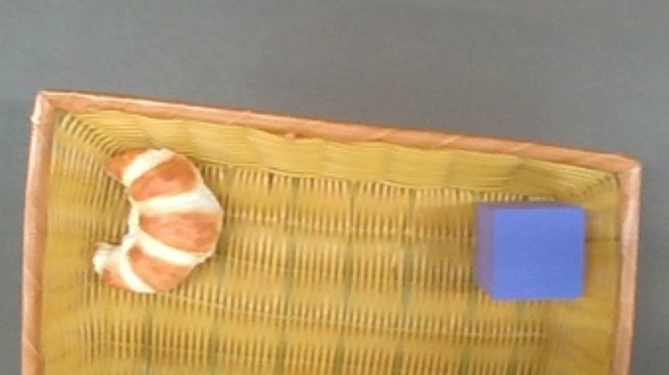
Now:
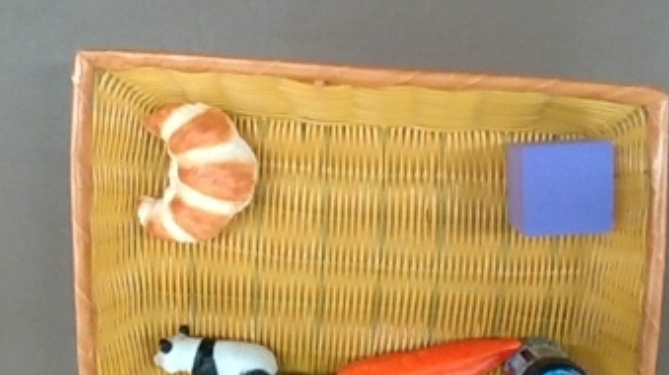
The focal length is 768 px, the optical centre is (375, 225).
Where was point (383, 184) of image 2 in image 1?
[350, 239]
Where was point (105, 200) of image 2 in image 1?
[59, 245]
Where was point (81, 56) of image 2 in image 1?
[43, 96]
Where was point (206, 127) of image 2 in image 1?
[170, 175]
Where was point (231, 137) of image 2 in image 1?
[196, 186]
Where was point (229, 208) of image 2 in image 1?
[191, 259]
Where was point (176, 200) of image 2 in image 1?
[135, 249]
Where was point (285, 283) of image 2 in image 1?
[244, 337]
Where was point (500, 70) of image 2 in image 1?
[472, 128]
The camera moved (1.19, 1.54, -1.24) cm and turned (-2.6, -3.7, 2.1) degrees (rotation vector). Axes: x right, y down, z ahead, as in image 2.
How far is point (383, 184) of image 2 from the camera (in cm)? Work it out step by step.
In image 1: (350, 239)
Lens distortion: small
Corrected for the turn = (350, 239) rotated by (2.6, 3.7, -2.1) degrees = (400, 204)
Disparity in y = 204 − 184 = 20 px
Pixels from centre = 204 − 225 = -21 px
Depth = (focal length × move down − pixels from centre × move ahead) / disparity = (768 × 1.54 − (-21) × (-1.24)) / 20 = (1182.72 − 26.04) / 20 = 1156.68 / 20 = 57.8 cm
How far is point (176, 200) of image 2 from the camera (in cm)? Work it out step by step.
In image 1: (135, 249)
Lens distortion: small
Corrected for the turn = (135, 249) rotated by (2.6, 3.7, -2.1) degrees = (189, 222)
Disparity in y = 222 − 200 = 22 px
Pixels from centre = 222 − 225 = -3 px
Depth = (focal length × move down − pixels from centre × move ahead) / disparity = (768 × 1.54 − (-3) × (-1.24)) / 22 = (1182.72 − 3.72) / 22 = 1179 / 22 = 53.6 cm
